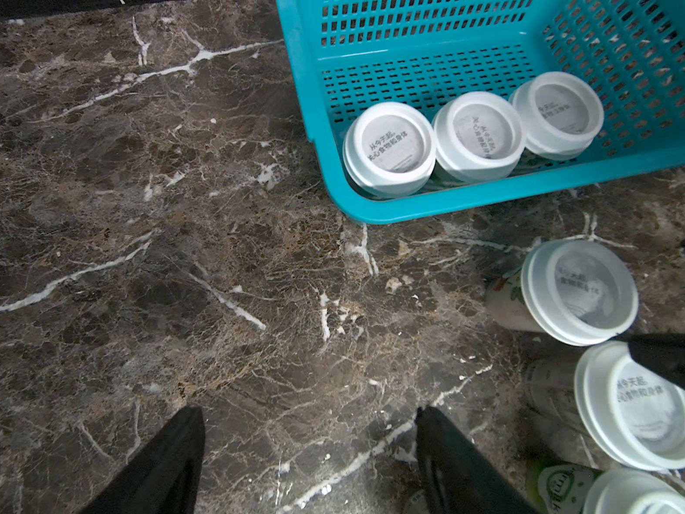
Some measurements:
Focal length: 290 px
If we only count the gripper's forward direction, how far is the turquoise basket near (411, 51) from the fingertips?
About 34.7 centimetres
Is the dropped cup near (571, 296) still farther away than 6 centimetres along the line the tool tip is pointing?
Yes
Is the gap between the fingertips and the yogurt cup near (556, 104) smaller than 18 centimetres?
No
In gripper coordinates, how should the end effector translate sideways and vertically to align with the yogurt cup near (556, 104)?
21.2 centimetres to the right, 8.2 centimetres up
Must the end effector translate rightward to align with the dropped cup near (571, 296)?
Yes
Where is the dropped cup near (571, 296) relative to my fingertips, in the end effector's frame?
18.8 centimetres to the right, 3.3 centimetres down, 11.2 centimetres forward
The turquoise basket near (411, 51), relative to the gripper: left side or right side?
Right
